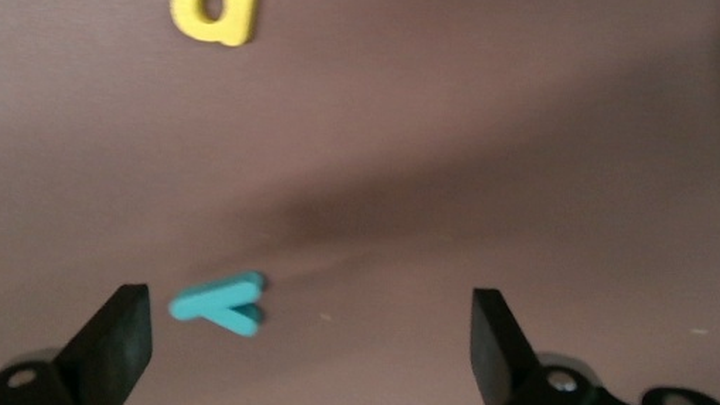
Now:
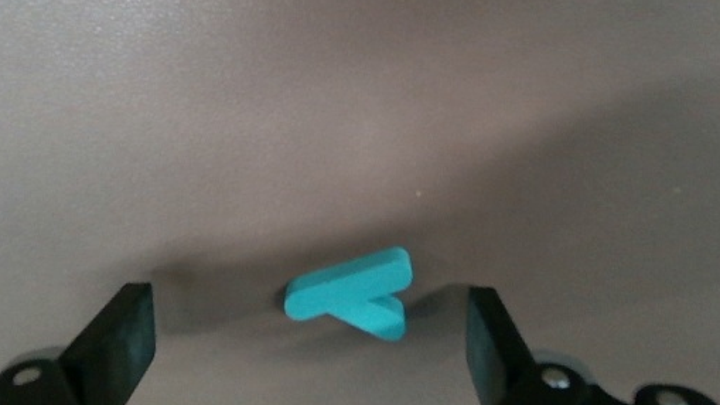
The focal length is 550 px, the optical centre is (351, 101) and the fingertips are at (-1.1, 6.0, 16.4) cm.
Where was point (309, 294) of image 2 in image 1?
[188, 302]
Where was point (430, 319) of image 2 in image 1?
[276, 322]
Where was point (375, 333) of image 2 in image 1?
[235, 331]
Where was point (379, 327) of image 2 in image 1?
[238, 327]
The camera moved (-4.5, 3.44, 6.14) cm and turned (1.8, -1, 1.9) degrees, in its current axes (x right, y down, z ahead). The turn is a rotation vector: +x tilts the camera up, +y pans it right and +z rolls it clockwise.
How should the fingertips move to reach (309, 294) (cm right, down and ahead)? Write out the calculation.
Match in image 1: (188, 302)
Lens distortion: small
Corrected for the turn = (188, 302) rotated by (-1.8, 1, -1.9) degrees = (204, 326)
Parallax in x = 204 - 309 = -105 px
Pixels from centre = 204 - 351 = -147 px
Depth = (focal length * move right - pixels from centre * move ahead) / parallax = (550 * (-4.5) - (-147) * 6.14) / (-105) = (-2475 - (-902.58)) / (-105) = -1572.42 / (-105) = 15.0 cm
Right of the camera = (x - centre x) * depth / focal length = (309 - 351) * 15.0 / 550 = -1.1 cm
Down from the camera = (y - centre y) * depth / focal length = (294 - 101) * 15.0 / 550 = 5.3 cm
Offset = (right, down, depth) - fingertips = (-1.1, 5.3, 15.0) - (-1.1, 6.0, 16.4) = (0.0, -0.7, -1.4) cm
If I closed now, would that point be between the fingertips? yes
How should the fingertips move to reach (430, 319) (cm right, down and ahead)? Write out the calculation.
Match in image 1: (276, 322)
Lens distortion: small
Corrected for the turn = (276, 322) rotated by (-1.8, 1, -1.9) degrees = (293, 344)
Parallax in x = 293 - 430 = -137 px
Pixels from centre = 293 - 351 = -58 px
Depth = (focal length * move right - pixels from centre * move ahead) / parallax = (550 * (-4.5) - (-58) * 6.14) / (-137) = (-2475 - (-356.12)) / (-137) = -2118.88 / (-137) = 15.5 cm
Right of the camera = (x - centre x) * depth / focal length = (430 - 351) * 15.5 / 550 = 2.2 cm
Down from the camera = (y - centre y) * depth / focal length = (319 - 101) * 15.5 / 550 = 6.1 cm
Offset = (right, down, depth) - fingertips = (2.2, 6.1, 15.5) - (-1.1, 6.0, 16.4) = (3.3, 0.1, -0.9) cm
If I closed now, would that point be between the fingertips? maybe
